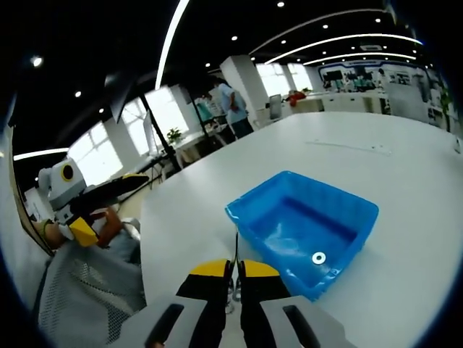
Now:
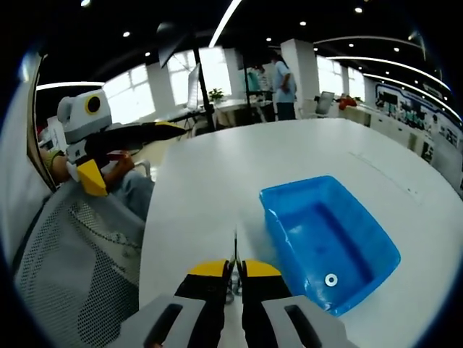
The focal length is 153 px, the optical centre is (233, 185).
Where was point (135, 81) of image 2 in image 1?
[96, 141]
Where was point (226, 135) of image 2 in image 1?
[193, 170]
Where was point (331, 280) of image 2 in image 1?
[319, 258]
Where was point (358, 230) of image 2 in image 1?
[328, 205]
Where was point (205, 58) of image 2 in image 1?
[154, 102]
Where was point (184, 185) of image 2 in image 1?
[166, 226]
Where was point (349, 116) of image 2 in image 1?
[302, 109]
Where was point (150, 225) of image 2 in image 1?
[146, 268]
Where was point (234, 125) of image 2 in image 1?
[198, 158]
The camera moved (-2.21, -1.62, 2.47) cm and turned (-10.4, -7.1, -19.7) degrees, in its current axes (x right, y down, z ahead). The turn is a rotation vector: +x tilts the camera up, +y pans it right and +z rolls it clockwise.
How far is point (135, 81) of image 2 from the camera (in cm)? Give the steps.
Match in image 1: (96, 141)
Lens distortion: too large to triangulate
Estimated depth ≈ 273.3 cm
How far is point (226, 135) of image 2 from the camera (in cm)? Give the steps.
Match in image 1: (193, 170)
Lens distortion: small
Corrected for the turn = (193, 170) rotated by (10.4, 7.1, 19.7) degrees = (223, 132)
Shift in x = 223 − 226 = -3 px, too small to triangulate
Estimated depth ≈ 59.4 cm
